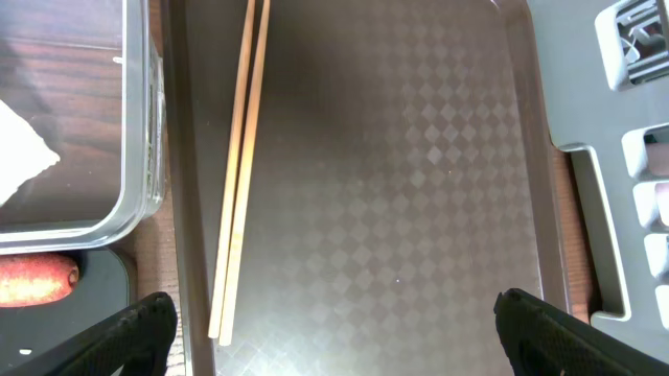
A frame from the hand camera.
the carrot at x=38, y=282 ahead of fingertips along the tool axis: 0.07 metres
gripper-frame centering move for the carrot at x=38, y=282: left: 0.16 metres / down: 0.05 metres
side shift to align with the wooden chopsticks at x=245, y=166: left: 0.06 metres
